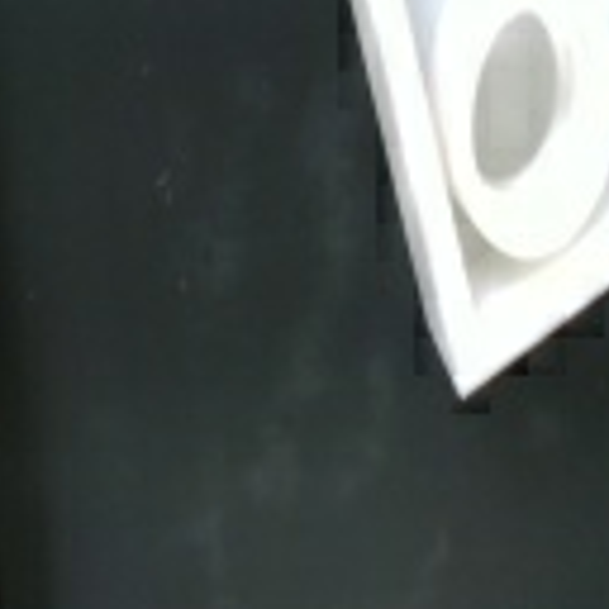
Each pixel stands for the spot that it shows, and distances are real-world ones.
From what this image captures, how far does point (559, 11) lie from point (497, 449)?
68mm

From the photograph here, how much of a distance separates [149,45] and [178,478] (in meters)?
0.06

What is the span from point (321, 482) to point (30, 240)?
81 mm

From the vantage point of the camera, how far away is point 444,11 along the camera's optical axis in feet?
0.58

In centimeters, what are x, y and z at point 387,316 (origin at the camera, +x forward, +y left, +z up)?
(19.1, -2.1, -0.2)

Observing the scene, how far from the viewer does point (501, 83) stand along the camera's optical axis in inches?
7.03

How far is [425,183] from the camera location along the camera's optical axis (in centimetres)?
15.4

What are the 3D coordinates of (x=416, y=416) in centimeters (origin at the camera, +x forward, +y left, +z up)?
(19.6, -2.8, -1.6)

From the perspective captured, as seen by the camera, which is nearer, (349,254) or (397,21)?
(397,21)

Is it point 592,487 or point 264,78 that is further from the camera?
point 592,487

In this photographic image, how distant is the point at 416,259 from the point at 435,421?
2.8 cm

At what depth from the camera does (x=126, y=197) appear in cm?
18.1

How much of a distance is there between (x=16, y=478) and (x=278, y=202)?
79 millimetres

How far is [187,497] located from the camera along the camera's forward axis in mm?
194

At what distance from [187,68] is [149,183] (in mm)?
18

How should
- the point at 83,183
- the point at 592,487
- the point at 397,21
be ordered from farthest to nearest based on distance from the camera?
the point at 592,487 → the point at 83,183 → the point at 397,21

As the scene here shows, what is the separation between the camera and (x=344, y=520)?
198mm

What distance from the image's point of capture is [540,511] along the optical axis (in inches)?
7.96

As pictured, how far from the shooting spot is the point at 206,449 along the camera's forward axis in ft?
0.63

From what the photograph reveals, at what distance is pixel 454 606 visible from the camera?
204mm

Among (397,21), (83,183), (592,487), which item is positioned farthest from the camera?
(592,487)

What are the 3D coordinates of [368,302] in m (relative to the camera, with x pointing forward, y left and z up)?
(0.190, -0.016, 0.000)

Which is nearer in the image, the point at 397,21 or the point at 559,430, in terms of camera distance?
the point at 397,21
